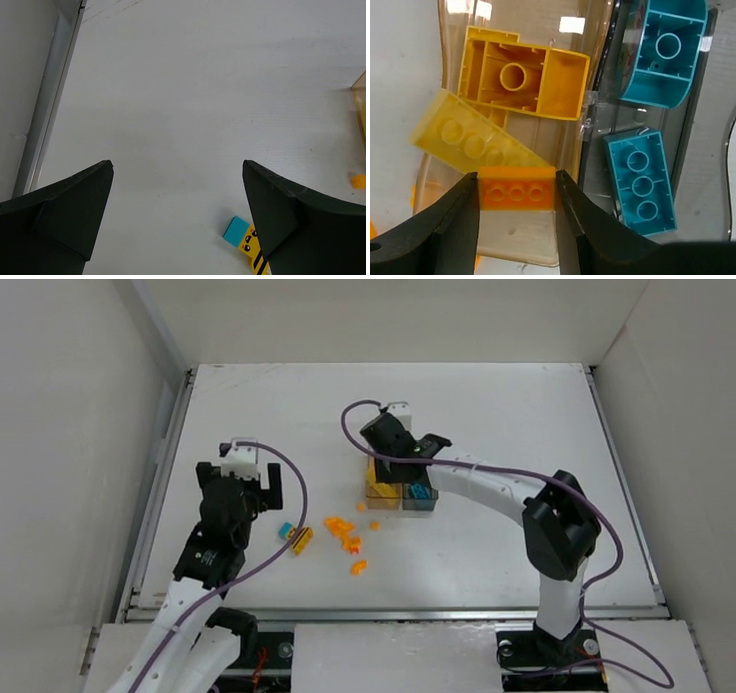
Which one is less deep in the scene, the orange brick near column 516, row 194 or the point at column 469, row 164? The orange brick near column 516, row 194, I think.
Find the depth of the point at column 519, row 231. Estimated at 24.5 cm.
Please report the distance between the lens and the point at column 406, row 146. Somewhere near 23.3 cm.
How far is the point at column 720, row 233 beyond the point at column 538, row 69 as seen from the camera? The point at column 720, row 233 sits 8.2 cm further back.
